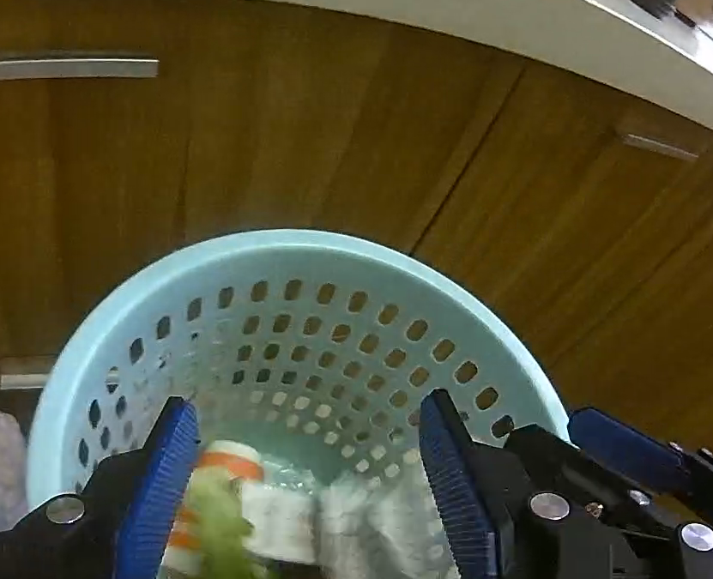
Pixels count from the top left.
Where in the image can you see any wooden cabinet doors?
<36, 187>
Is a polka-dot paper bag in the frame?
No
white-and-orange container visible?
Yes
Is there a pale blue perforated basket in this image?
Yes
